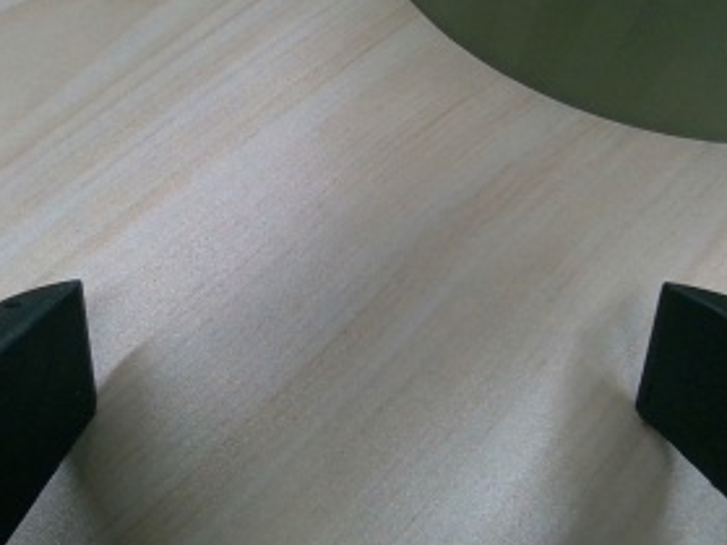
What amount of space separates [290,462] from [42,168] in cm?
8.0

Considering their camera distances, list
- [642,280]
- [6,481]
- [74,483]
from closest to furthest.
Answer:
1. [6,481]
2. [74,483]
3. [642,280]

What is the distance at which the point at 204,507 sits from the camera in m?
0.090

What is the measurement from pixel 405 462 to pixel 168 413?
4.1cm

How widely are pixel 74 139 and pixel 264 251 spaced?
51 mm

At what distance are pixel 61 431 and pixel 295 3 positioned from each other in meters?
0.114

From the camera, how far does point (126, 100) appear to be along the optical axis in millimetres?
123

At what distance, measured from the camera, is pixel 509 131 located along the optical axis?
127mm

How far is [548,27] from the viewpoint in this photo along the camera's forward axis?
4.58 inches

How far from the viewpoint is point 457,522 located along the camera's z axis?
0.302 feet

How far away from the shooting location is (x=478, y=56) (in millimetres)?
135

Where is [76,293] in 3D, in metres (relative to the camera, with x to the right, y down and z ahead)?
(-0.041, 0.003, 0.077)

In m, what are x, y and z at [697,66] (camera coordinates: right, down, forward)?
(0.062, -0.038, 0.110)

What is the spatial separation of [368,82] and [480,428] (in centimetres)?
8.0

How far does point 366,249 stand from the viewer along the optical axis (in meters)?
0.112

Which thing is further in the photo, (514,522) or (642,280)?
(642,280)

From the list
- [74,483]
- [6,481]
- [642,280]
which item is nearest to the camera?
[6,481]

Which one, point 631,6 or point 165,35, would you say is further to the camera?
point 165,35

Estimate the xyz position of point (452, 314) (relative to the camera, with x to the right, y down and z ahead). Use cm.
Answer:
(1.6, 0.8, 10.7)

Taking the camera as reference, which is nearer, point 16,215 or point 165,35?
point 16,215

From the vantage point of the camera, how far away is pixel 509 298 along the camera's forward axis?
110 millimetres

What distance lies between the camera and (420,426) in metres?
0.098

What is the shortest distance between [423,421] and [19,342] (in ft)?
0.210
